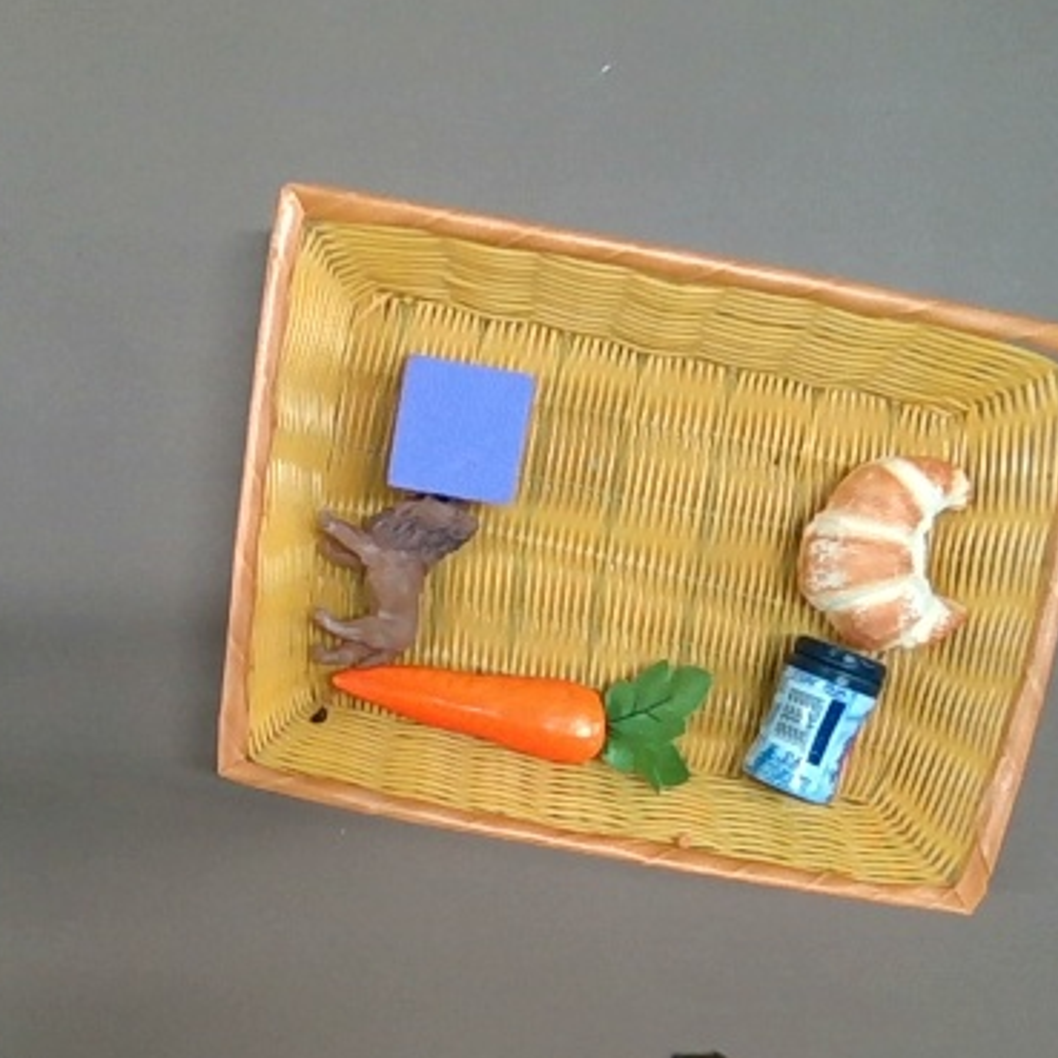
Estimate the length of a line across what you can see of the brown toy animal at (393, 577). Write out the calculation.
Physical span ≈ 8.0 cm
Endpoints: (389, 660), (398, 506)
Apparent span = sqrt((398 - 389)^2 + (660 - 506)^2) = 154 px
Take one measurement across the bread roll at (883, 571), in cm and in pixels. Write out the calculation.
Physical span ≈ 9.3 cm
Endpoints: (881, 649), (886, 460)
Apparent span = sqrt((886 - 881)^2 + (649 - 460)^2) = 189 px
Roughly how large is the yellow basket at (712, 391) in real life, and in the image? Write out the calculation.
Physical span ≈ 39.1 cm
Endpoints: (246, 481), (1055, 628)
Apparent span = sqrt((1055 - 246)^2 + (628 - 481)^2) = 822 px
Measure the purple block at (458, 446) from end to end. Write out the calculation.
Physical span ≈ 6.1 cm
Endpoints: (450, 498), (472, 365)
Apparent span = sqrt((472 - 450)^2 + (498 - 365)^2) = 135 px
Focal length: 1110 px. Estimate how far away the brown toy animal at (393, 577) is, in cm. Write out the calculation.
Depth = focal length * physical span / apparent span = 1110 * 8.0 / 154 = 57.7 cm
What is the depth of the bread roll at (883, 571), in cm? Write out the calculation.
Depth = focal length * physical span / apparent span = 1110 * 9.3 / 189 = 54.6 cm
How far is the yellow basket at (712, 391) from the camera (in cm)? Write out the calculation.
Depth = focal length * physical span / apparent span = 1110 * 39.1 / 822 = 52.8 cm
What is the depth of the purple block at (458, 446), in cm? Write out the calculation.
Depth = focal length * physical span / apparent span = 1110 * 6.1 / 135 = 50.2 cm
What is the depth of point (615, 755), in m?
0.579
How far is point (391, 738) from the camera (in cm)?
58.6
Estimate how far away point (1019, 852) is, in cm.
60.9
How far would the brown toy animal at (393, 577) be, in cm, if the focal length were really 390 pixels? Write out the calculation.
Depth = focal length * physical span / apparent span = 390 * 8.0 / 154 = 20.3 cm
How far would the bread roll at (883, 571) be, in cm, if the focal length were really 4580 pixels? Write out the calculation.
Depth = focal length * physical span / apparent span = 4580 * 9.3 / 189 = 225.4 cm
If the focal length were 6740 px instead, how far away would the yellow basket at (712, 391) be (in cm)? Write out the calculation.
Depth = focal length * physical span / apparent span = 6740 * 39.1 / 822 = 320.6 cm
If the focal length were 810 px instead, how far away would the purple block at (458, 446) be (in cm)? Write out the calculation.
Depth = focal length * physical span / apparent span = 810 * 6.1 / 135 = 36.6 cm
